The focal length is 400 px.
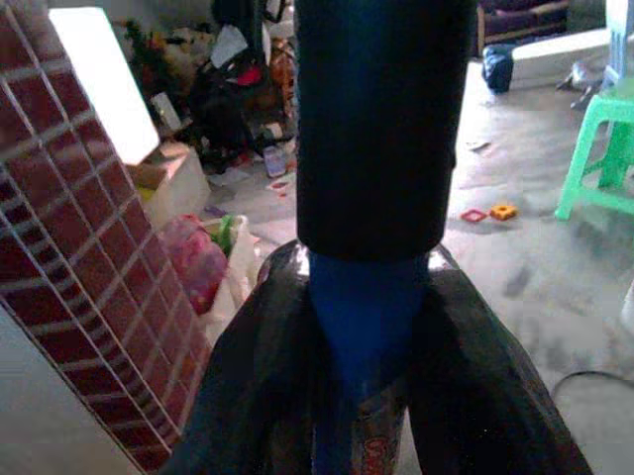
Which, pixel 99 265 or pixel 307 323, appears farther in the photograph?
pixel 99 265

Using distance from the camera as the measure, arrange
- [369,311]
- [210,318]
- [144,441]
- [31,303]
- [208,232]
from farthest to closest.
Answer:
[208,232]
[210,318]
[144,441]
[31,303]
[369,311]

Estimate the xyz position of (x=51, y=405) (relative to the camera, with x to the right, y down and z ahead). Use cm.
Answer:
(-27.9, 18.0, 42.4)

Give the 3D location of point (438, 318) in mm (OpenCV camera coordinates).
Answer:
(20, 14, 66)

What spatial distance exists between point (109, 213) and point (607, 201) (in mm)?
1383

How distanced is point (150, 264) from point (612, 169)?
5.240 feet

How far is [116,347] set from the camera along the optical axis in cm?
38.7

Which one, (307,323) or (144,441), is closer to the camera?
(307,323)

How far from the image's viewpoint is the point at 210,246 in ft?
2.756

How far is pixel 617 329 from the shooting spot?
100.4 cm

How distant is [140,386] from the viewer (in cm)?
41.6

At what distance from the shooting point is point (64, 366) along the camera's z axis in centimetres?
38.7

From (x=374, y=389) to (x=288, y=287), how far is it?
0.024 meters

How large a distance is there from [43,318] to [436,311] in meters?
0.390

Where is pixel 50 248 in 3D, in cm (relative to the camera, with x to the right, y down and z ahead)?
(-21.7, 1.3, 32.8)

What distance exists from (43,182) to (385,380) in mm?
359

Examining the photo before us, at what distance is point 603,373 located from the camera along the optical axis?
0.923 meters

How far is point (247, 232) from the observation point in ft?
3.424

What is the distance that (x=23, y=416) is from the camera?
438mm

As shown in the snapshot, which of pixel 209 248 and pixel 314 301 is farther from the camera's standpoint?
pixel 209 248

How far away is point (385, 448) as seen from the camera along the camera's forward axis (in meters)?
0.084

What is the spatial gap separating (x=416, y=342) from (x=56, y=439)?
0.548 m

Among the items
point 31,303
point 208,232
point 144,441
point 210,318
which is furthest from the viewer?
point 208,232
